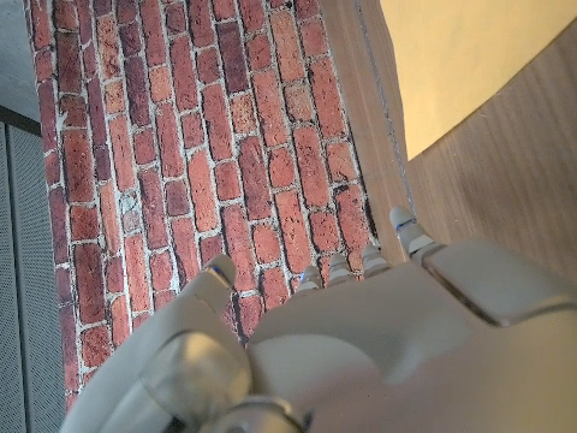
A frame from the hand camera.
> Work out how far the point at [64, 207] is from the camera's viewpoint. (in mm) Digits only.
734
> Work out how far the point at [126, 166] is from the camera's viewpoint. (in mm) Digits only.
729
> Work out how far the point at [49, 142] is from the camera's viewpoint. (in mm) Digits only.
766
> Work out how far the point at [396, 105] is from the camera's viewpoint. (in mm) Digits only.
304
